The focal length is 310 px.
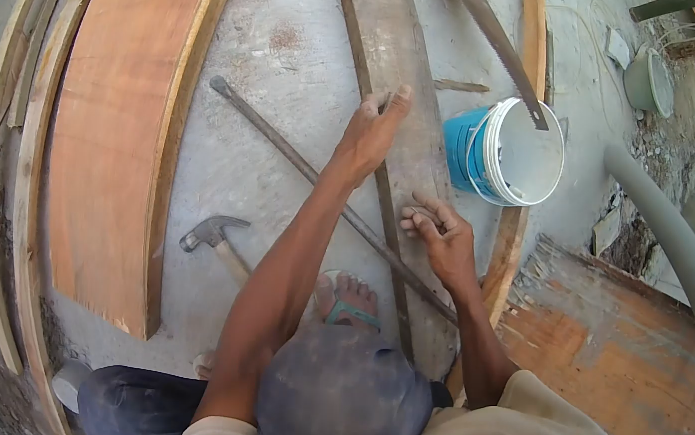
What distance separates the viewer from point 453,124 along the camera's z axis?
20.19 inches

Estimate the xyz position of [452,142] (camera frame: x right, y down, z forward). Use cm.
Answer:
(18.6, -13.0, 51.3)

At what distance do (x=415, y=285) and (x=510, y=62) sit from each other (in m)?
0.41

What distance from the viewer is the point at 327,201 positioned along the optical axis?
1.073 ft

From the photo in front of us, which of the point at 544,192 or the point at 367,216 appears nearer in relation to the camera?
the point at 544,192

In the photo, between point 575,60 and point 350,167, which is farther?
point 575,60

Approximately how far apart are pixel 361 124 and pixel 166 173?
33.7 cm

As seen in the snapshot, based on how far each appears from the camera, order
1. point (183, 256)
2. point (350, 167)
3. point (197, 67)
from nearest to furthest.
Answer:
point (350, 167), point (197, 67), point (183, 256)

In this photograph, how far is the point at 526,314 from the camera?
61.4 centimetres

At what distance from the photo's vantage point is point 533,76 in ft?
1.75

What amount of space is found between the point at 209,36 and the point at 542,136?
631 millimetres

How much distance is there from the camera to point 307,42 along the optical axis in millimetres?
499

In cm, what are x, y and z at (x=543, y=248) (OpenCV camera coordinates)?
(48.5, 8.6, 65.4)

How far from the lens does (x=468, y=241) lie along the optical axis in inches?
15.98

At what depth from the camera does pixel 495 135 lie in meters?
0.41

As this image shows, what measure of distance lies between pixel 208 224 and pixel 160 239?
0.10 meters

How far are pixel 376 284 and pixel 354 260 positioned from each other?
0.229 feet

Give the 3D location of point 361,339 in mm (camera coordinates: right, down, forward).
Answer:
(11, 97, 231)

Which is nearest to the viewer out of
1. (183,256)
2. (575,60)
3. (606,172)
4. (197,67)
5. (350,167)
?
(350,167)

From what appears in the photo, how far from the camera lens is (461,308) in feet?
1.33

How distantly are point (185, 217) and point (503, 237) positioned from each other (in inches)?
24.30

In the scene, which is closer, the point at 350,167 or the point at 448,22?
the point at 350,167

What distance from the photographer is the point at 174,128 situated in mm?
431
